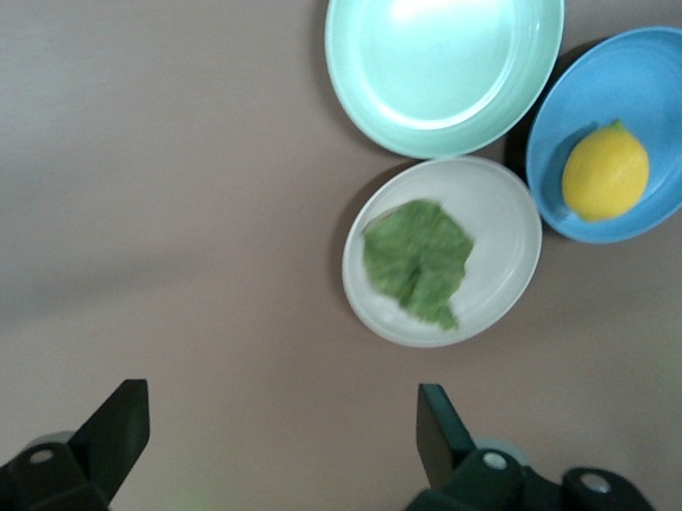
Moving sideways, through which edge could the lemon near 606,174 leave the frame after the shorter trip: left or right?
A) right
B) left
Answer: A
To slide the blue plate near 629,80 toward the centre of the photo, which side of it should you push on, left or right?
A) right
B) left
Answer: A
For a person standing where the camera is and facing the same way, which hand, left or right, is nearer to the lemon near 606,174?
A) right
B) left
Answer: A
